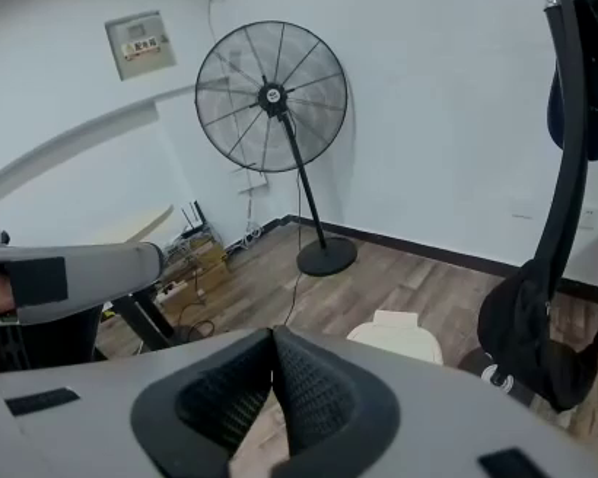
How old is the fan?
I can't tell the fan's age from the photo.
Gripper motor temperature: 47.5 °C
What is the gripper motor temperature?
The gripper motor temperature reads 47.5 °C.
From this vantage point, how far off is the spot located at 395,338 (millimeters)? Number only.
489
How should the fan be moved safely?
Switch it off and unplug it, then hold it by the pole and keep it upright, taking care not to snag the cord.
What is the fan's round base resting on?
The wood-look floor.
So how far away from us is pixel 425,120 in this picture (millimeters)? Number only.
903
